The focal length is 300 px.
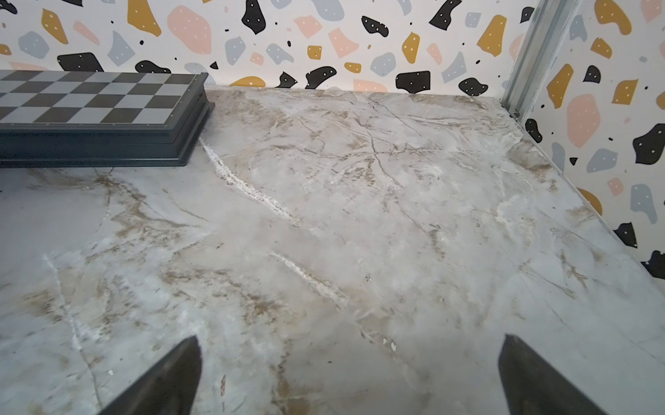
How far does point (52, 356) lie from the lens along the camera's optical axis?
188 millimetres

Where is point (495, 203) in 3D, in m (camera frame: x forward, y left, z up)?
(0.281, -0.157, 0.004)

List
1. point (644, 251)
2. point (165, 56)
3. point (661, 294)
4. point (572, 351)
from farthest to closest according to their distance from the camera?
point (165, 56) → point (644, 251) → point (661, 294) → point (572, 351)

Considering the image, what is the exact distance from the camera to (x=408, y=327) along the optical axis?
200mm

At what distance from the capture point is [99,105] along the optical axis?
305mm

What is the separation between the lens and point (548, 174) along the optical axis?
31.4 cm

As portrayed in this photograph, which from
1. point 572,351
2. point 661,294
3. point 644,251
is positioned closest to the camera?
point 572,351

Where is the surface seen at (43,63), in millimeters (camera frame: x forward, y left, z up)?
(452, 416, 197)

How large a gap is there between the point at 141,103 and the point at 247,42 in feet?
0.614

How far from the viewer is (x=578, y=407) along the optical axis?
0.217ft

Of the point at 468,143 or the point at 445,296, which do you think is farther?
the point at 468,143

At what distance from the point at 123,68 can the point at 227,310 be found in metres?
0.433

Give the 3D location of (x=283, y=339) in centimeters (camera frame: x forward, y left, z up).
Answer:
(19.5, 2.9, -7.5)

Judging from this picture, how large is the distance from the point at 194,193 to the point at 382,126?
22.3 cm

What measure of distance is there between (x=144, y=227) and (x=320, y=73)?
32.0 cm

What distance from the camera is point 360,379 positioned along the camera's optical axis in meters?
0.180

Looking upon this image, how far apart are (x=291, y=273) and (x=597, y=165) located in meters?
0.383

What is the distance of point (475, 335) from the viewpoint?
0.197 metres

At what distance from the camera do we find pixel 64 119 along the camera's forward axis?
0.286 metres

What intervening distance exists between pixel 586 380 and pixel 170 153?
0.359m

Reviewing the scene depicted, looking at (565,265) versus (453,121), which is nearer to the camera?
(565,265)

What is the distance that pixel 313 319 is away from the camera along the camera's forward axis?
8.00 inches

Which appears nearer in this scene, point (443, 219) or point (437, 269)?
point (437, 269)
